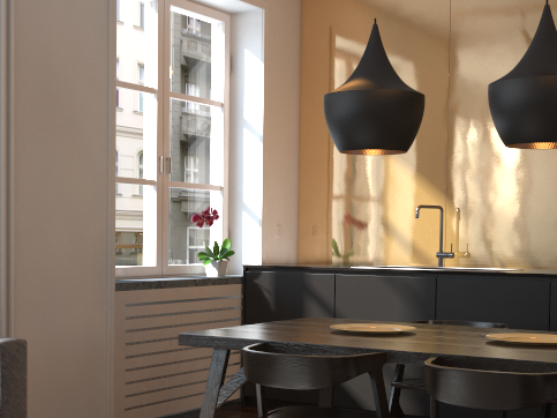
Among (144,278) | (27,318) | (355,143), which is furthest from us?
(144,278)

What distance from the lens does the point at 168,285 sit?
568 cm

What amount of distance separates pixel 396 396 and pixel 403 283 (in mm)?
1115

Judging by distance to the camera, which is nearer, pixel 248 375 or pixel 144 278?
pixel 248 375

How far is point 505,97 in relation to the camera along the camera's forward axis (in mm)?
3737

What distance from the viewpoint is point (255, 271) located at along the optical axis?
6244mm

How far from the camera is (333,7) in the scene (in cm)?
682

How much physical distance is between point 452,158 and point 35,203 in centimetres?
272

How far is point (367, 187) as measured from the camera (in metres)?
6.65

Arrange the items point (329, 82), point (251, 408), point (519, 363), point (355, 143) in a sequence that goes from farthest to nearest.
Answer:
1. point (329, 82)
2. point (251, 408)
3. point (355, 143)
4. point (519, 363)

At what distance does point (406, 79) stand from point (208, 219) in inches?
62.1

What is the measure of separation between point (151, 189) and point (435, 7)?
34.2 feet

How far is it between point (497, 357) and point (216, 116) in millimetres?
25634

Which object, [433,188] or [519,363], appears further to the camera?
[433,188]

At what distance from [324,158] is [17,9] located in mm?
2638

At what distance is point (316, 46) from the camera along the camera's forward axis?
6.88 m

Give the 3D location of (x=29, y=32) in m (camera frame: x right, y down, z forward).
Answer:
(-1.16, -0.81, 4.79)

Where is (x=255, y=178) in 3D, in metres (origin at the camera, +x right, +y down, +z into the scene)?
(-0.15, -0.19, 6.54)

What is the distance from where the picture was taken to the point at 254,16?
658 centimetres

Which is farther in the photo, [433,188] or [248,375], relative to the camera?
[433,188]

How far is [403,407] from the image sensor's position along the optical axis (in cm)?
571

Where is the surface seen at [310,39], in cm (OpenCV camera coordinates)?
(21, -112, 691)

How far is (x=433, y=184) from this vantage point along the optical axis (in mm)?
6419
